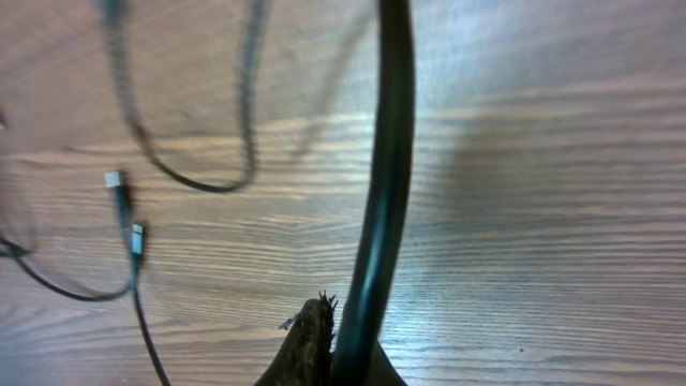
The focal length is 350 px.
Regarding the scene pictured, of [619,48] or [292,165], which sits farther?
[292,165]

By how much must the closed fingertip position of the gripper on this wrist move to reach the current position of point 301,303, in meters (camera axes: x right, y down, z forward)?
(-0.029, 0.052, 0.174)

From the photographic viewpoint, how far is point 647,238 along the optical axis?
0.189 m

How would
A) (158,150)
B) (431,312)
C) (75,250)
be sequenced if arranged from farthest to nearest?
1. (75,250)
2. (158,150)
3. (431,312)

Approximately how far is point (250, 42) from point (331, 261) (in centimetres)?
15.9

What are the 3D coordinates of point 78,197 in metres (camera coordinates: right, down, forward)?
(-0.236, 0.006, 0.311)

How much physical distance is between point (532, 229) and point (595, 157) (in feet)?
0.169

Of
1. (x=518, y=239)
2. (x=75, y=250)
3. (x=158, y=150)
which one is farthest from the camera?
(x=75, y=250)

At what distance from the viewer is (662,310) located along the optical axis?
19.6cm

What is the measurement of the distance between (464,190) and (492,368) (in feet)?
0.420

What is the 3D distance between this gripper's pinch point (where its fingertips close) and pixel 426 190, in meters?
0.139

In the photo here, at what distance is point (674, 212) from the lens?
182 mm

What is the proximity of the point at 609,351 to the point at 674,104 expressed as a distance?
5.76 inches

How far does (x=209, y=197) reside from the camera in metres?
0.268

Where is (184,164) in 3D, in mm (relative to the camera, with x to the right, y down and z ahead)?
(-119, -21, 267)

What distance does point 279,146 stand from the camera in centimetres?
23.9

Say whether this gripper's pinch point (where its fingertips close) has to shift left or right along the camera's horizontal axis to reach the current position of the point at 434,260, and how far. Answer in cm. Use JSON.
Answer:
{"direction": "right", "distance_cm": 6.2}

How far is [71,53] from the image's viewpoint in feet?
0.890

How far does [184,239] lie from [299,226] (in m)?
0.106

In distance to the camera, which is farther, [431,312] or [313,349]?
[431,312]

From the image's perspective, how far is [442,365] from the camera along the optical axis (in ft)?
0.811

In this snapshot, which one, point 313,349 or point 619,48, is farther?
point 619,48

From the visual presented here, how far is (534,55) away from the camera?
0.182 metres

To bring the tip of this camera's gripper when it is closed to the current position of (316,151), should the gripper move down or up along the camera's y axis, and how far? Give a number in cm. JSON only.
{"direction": "up", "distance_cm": 6.1}

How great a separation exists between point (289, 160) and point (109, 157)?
165mm

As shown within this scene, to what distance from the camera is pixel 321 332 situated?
0.073 metres

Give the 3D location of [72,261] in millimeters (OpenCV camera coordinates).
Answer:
(-262, 68, 337)
